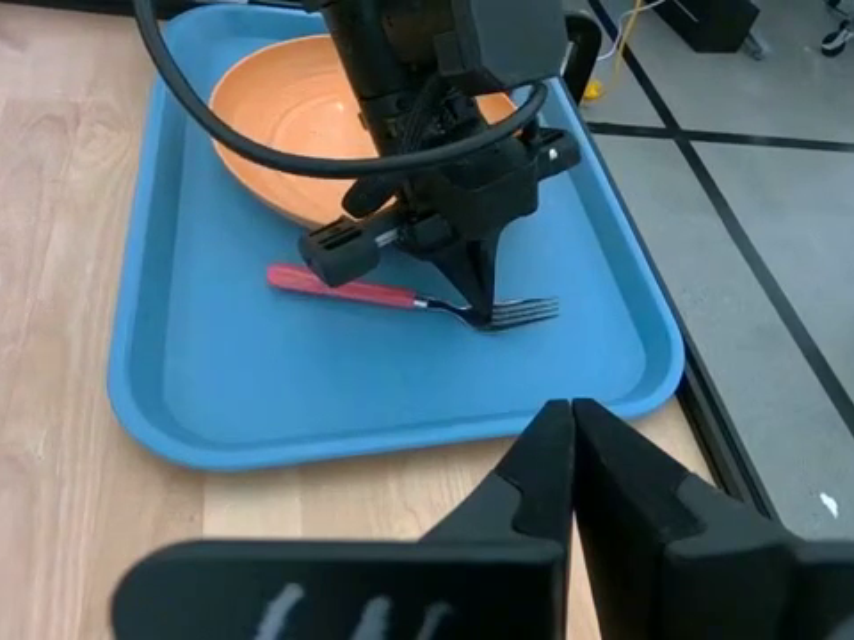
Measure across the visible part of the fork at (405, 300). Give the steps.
Physical size ≈ 19.0 cm
Opposite edges: (269, 283), (550, 318)
Apparent size = √((550 − 269)² + (318 − 283)²) = 283 px
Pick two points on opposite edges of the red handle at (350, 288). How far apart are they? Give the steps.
Physical size ≈ 9.8 cm
Opposite edges: (267, 273), (415, 300)
Apparent size = √((415 − 267)² + (300 − 273)²) = 150 px
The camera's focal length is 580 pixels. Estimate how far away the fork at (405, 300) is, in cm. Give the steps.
Distance from the camera = focal length × physical size ÷ apparent size = 580 × 19.0 ÷ 283 = 38.9 cm
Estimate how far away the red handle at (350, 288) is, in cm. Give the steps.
Distance from the camera = focal length × physical size ÷ apparent size = 580 × 9.8 ÷ 150 = 37.9 cm
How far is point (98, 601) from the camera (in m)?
0.258
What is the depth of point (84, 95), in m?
0.437
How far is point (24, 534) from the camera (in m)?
0.265
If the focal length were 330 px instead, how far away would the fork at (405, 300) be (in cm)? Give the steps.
Distance from the camera = focal length × physical size ÷ apparent size = 330 × 19.0 ÷ 283 = 22.2 cm
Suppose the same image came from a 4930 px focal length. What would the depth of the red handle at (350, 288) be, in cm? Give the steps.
Distance from the camera = focal length × physical size ÷ apparent size = 4930 × 9.8 ÷ 150 = 322.1 cm
